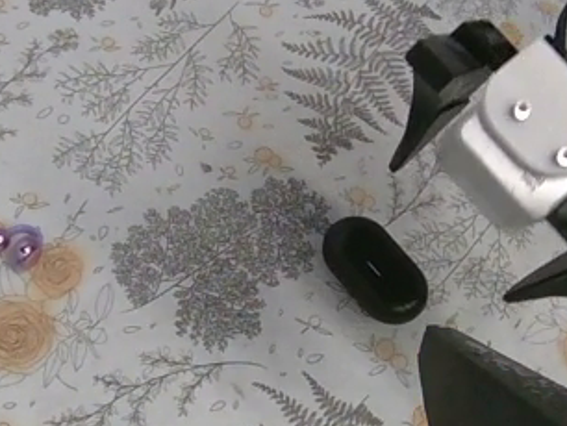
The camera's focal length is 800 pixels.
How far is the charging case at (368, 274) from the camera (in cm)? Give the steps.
Actual size ≈ 3.9 cm
Opposite edges: (347, 294), (400, 247)
Size in the image = √((400 - 347)² + (294 - 247)²) = 71 px
Distance = focal length × actual size / size in the image = 800 × 3.9 / 71 = 43.9 cm
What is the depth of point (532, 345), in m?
0.453
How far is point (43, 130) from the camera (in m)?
0.454
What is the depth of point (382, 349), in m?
0.436
